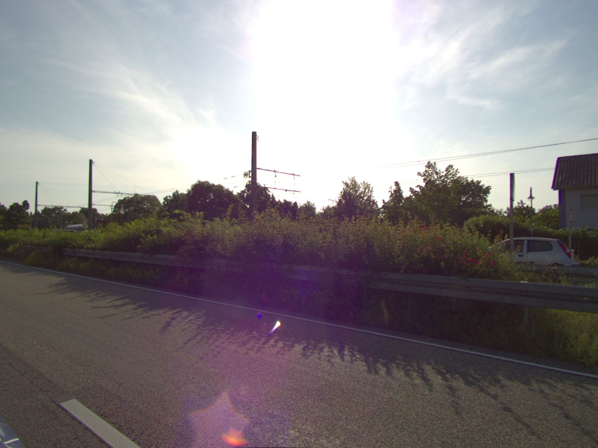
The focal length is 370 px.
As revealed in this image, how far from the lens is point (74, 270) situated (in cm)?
1272

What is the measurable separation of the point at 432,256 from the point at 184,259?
5.69m

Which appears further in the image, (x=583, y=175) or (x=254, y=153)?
(x=583, y=175)

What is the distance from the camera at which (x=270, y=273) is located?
24.8 feet

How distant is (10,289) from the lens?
9.27 m

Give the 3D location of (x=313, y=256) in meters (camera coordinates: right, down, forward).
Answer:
(0.27, 0.62, 7.25)

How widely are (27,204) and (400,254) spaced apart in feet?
259

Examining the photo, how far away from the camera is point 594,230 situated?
32.7 meters

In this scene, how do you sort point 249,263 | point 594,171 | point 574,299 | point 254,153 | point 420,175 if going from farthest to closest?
point 420,175 > point 594,171 > point 254,153 > point 249,263 > point 574,299

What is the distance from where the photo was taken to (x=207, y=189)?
51.2 meters

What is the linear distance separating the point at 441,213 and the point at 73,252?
4515cm

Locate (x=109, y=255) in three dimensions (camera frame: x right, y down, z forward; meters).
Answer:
(-6.52, 1.06, 12.48)

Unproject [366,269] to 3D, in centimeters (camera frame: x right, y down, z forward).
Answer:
(116, 75, 648)

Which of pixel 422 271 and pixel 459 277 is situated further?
pixel 422 271

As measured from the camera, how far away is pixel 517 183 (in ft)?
26.5

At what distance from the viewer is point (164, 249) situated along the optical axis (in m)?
10.8

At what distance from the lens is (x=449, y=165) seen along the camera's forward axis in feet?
166

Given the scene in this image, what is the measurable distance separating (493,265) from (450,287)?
972mm

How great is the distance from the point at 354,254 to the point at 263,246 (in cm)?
193

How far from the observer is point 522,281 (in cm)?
610

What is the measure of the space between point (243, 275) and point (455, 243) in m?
4.38

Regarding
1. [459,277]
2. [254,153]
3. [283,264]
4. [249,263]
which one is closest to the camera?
[459,277]

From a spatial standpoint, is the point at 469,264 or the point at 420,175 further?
the point at 420,175
